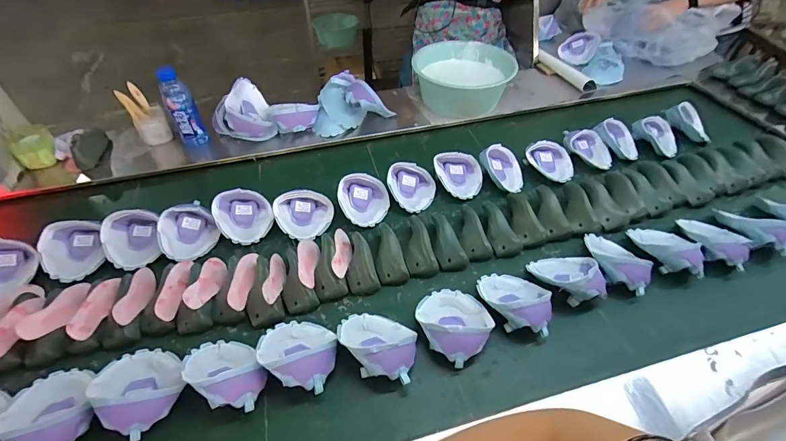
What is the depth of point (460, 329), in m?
0.633
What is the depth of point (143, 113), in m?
1.018
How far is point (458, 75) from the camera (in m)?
1.165
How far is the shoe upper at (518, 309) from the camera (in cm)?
69.7
